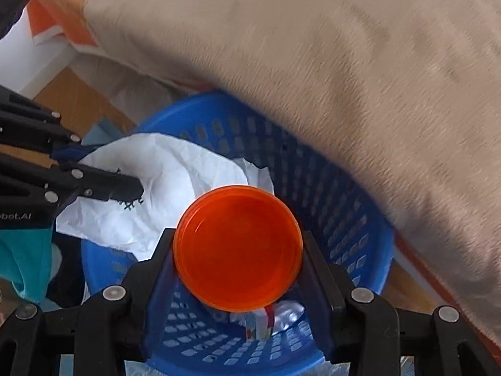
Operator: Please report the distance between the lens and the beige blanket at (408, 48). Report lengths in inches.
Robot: 7.6 in
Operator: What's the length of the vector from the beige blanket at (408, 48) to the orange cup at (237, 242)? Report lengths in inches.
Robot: 7.5 in
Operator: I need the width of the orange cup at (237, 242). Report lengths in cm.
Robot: 4.7 cm
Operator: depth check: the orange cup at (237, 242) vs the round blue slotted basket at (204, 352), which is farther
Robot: the round blue slotted basket
